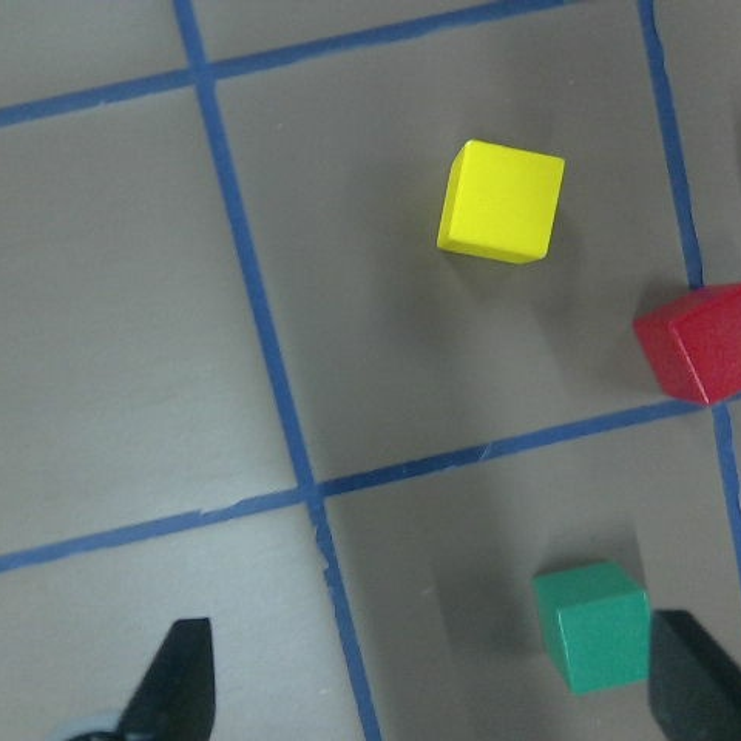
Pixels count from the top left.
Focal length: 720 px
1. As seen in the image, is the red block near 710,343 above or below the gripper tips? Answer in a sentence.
The red block near 710,343 appears above the gripper tips in the image.
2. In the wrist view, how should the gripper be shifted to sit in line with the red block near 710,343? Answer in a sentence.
Relative to where the gripper currently aims, the red block near 710,343 lies 15.7 cm right and 4.9 cm up.
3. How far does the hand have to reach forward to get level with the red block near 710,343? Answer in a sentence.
The approach-axis offset between the TCP and the red block near 710,343 is 20.8 cm.
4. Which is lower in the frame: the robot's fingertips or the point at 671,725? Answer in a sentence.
The point at 671,725 is lower in the frame.
